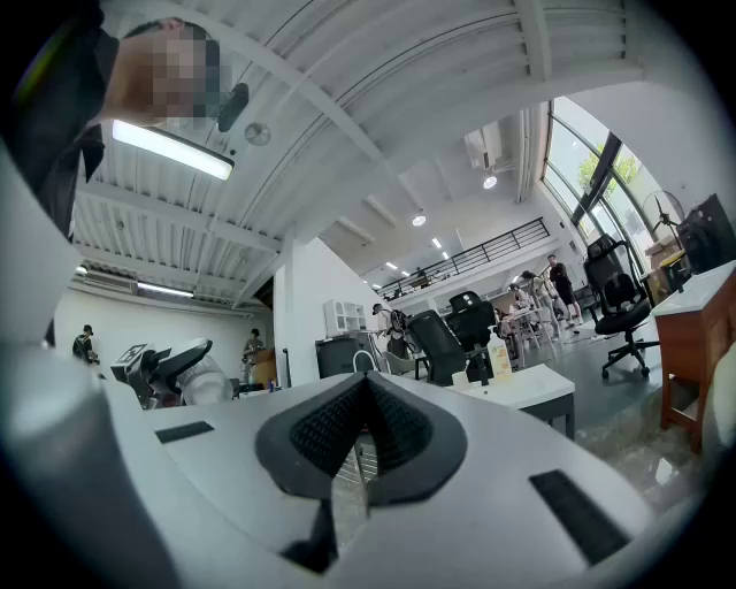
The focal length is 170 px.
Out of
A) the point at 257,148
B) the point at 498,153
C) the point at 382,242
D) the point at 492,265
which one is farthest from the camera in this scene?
the point at 382,242

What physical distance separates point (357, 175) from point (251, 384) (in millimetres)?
3139

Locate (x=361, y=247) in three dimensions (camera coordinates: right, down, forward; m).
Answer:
(-0.336, -2.098, 8.230)

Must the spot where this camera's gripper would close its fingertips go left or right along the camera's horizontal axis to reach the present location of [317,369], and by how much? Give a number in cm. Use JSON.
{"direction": "left", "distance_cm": 53.7}

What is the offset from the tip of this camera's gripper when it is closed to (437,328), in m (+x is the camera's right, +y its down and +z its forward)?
(0.430, 0.174, 0.907)

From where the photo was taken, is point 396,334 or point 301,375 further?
point 396,334

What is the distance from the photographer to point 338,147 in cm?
130.7

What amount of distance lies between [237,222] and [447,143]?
247.0 centimetres

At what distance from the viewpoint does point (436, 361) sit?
1.205 metres

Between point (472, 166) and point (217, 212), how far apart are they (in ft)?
20.888

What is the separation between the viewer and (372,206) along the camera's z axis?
6077mm

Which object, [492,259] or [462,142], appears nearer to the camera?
[462,142]

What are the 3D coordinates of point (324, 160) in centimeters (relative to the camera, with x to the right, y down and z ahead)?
(-41.6, -124.8, 140.3)

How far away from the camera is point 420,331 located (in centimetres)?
121.9

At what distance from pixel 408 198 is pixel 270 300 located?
18.520ft

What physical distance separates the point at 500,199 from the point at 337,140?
22.848 ft

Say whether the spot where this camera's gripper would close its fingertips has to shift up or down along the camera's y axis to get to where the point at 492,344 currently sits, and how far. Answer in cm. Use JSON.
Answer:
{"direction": "down", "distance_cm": 21.8}

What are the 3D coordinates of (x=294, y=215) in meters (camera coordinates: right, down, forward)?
(-0.924, -0.950, 1.988)

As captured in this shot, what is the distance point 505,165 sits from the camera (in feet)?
11.930

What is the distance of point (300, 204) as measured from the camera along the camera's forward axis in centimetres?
184.4

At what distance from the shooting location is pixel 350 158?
142.7cm

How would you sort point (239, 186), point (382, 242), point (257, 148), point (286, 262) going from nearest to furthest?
point (257, 148) → point (239, 186) → point (286, 262) → point (382, 242)

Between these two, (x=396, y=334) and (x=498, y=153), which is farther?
(x=498, y=153)

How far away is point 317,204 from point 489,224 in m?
6.614

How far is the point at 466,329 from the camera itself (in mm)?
1503

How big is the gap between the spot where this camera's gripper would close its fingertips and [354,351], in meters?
1.643

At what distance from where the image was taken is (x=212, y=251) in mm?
2127
